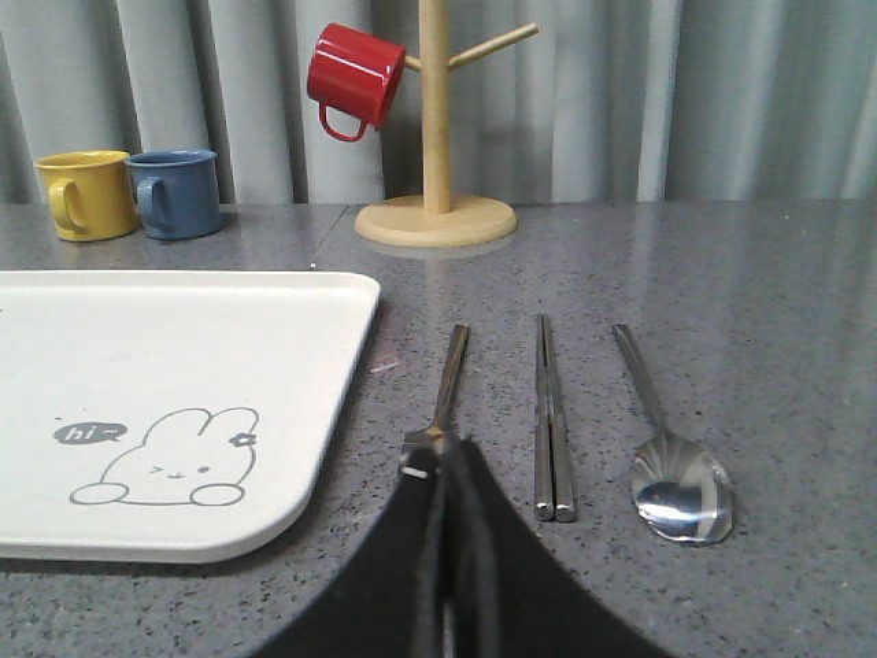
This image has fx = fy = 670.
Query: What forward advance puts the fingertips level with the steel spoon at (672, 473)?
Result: 0.13m
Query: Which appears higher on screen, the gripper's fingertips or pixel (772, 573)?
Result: the gripper's fingertips
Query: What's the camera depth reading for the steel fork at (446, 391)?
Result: 0.33m
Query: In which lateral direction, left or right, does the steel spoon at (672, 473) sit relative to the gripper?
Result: right
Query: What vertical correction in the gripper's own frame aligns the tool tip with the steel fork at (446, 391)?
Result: down 0.08m
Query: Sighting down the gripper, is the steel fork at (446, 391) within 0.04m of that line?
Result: nope
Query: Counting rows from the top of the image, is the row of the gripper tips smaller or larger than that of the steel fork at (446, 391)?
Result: larger
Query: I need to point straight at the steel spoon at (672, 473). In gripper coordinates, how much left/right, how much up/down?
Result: right 0.09m, then down 0.08m
